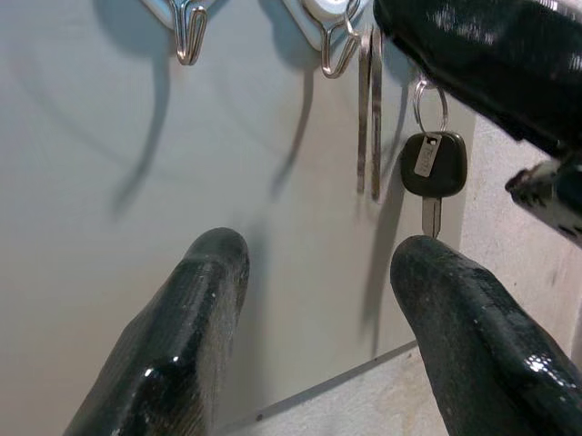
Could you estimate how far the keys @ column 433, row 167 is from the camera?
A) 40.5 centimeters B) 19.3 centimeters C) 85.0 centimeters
B) 19.3 centimeters

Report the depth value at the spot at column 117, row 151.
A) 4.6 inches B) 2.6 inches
A) 4.6 inches

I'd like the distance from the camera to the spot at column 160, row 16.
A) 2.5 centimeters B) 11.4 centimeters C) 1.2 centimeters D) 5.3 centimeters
B) 11.4 centimeters

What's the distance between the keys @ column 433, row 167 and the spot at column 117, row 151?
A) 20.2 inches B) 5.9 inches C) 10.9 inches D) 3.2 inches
B) 5.9 inches

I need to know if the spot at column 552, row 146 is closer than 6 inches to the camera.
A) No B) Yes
B) Yes

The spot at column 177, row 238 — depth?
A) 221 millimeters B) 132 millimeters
B) 132 millimeters

